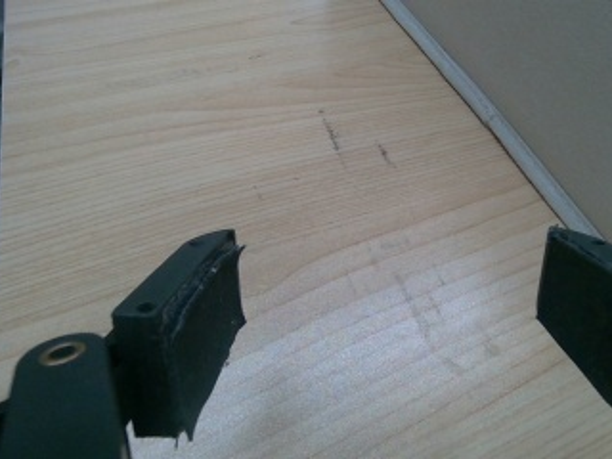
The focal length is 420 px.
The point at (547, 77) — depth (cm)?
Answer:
16.5 cm
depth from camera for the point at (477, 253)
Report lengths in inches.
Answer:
6.6 in
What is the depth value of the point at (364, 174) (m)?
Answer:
0.193 m
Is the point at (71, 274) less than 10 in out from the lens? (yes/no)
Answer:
yes
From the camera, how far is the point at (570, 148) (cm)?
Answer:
16.5 cm
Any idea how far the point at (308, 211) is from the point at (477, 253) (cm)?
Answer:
7.4 cm
